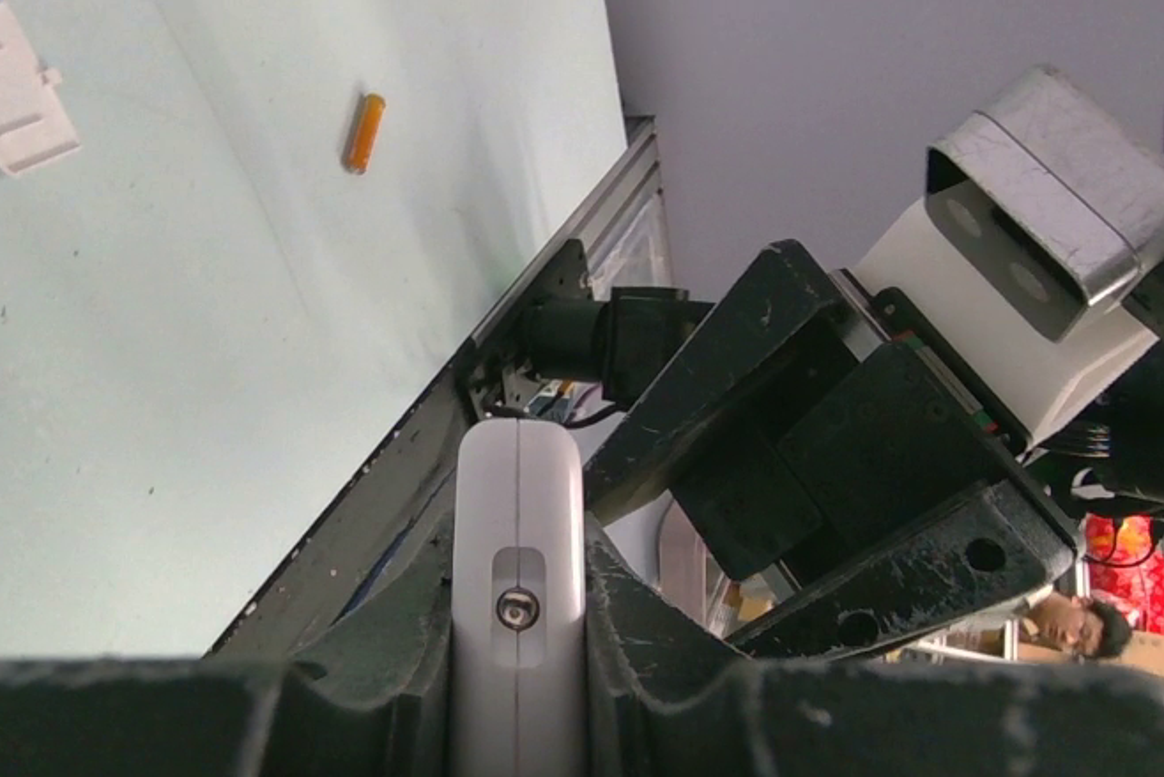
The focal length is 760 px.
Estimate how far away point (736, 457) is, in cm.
22.4
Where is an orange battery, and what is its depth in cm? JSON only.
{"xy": [368, 117], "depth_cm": 40.4}
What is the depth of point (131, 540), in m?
0.320
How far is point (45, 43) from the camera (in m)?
0.267
